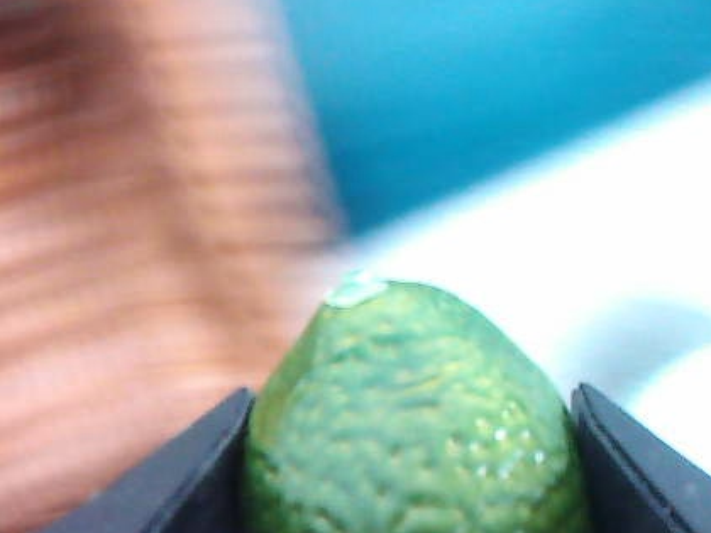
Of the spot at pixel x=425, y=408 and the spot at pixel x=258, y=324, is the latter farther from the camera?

yes

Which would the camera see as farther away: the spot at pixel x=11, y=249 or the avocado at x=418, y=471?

the spot at pixel x=11, y=249

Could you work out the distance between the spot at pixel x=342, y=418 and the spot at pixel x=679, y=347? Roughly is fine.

approximately 9 inches

